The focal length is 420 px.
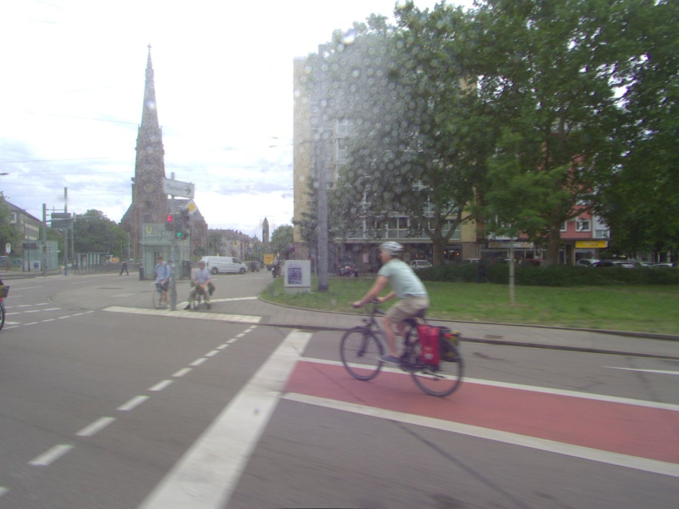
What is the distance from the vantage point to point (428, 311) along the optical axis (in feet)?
16.2

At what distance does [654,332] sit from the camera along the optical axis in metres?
9.16

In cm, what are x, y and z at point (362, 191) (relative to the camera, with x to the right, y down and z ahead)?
(197, -547, 3757)

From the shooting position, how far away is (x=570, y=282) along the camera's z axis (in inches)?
979

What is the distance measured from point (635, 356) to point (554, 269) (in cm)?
2034

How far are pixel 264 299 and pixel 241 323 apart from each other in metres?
4.68

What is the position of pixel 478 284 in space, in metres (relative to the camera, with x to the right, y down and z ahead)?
(8.79, 1.85, 26.95)

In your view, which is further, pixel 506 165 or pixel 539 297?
pixel 539 297

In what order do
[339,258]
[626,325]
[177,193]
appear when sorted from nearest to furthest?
[626,325], [177,193], [339,258]

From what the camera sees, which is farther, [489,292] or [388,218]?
[388,218]

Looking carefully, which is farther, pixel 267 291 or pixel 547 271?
pixel 547 271

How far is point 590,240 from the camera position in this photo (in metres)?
47.5

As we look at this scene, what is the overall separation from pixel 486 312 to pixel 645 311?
6.09 m

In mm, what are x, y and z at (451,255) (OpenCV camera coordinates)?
(13654, 127, 52031)

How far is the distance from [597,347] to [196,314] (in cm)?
1070

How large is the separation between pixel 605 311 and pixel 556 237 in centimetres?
1396

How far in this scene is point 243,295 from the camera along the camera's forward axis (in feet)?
58.9

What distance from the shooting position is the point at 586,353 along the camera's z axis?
7.81m

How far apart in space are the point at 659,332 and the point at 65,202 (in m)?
50.4

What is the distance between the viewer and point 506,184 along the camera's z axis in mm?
13700

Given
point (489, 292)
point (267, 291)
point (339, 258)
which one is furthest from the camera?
point (339, 258)

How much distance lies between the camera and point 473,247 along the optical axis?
46959 millimetres

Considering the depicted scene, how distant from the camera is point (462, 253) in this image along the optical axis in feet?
154
